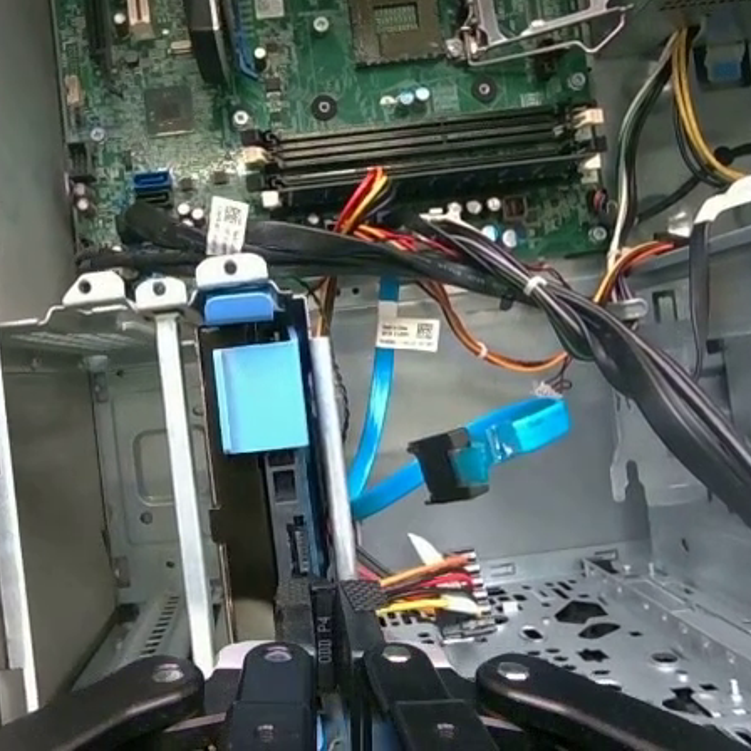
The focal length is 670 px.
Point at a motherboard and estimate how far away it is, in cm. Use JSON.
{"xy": [388, 47], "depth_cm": 30.8}
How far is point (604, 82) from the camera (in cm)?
31.8
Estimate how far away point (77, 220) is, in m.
0.306
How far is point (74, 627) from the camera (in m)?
0.237
